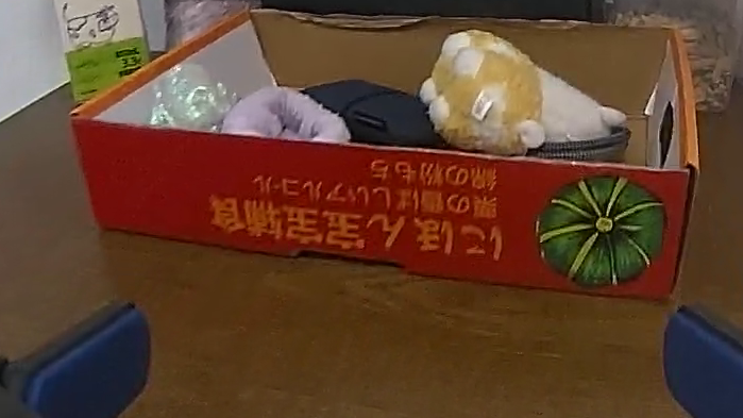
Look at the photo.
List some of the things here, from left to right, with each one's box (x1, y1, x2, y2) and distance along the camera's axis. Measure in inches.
- red cardboard box: [73, 11, 697, 299]; 13.7 in
- purple scrunchie: [221, 86, 351, 143]; 17.5 in
- yellow white plush toy: [420, 30, 626, 156]; 15.7 in

